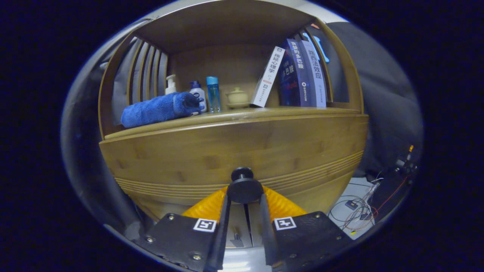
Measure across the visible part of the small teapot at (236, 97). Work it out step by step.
Real size ≈ 6.5 cm
Endpoints: (228, 99), (248, 96)
Size in pixels = sqrt((248 - 228)^2 + (99 - 96)^2) = 20 px
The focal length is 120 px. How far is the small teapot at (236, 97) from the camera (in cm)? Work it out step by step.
Distance = focal length * real size / size in pixels = 120 * 6.5 / 20 = 39.0 cm
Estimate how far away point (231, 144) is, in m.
0.137
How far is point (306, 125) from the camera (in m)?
0.142
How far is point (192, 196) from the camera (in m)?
0.153
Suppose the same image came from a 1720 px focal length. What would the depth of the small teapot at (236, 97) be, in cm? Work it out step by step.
Distance = focal length * real size / size in pixels = 1720 * 6.5 / 20 = 559.0 cm
